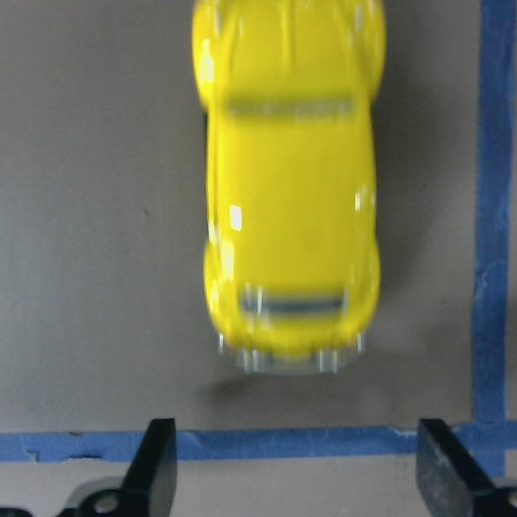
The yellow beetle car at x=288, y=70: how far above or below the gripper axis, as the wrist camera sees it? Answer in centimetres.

10.6 cm up

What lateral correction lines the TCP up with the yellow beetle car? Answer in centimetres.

0.5 cm left

